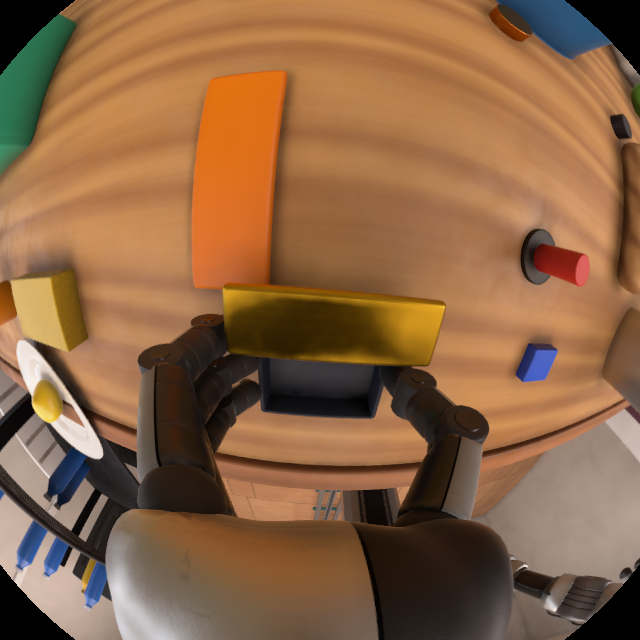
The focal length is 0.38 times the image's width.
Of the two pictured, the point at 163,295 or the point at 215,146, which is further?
the point at 163,295

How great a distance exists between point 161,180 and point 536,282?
0.907 feet

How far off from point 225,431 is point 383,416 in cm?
12.7

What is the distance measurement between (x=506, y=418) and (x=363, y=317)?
243mm

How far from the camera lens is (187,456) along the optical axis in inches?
1.52

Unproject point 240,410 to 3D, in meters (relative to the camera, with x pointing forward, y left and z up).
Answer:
(0.123, 0.044, -0.050)

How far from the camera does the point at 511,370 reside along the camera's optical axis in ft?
0.554

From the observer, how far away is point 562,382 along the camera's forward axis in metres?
0.180

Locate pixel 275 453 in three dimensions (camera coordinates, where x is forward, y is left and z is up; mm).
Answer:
(202, 42, -126)

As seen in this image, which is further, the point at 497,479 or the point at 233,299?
the point at 497,479

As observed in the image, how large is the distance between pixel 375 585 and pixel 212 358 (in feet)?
0.305

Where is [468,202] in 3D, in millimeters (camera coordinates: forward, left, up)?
(120, -93, 74)

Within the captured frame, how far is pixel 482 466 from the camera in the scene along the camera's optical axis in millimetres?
212

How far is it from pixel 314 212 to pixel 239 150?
5.6 cm

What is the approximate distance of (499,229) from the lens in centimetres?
12.5

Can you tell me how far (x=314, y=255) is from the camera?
13.6cm

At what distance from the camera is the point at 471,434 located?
71mm

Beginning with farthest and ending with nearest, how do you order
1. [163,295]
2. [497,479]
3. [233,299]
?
[497,479] → [163,295] → [233,299]

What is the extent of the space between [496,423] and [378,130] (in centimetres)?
28.3

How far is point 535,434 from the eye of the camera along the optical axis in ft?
0.702

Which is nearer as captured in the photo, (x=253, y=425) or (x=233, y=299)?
(x=233, y=299)

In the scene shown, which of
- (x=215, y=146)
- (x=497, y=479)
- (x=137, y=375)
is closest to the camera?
(x=215, y=146)

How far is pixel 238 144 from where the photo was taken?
4.07 inches
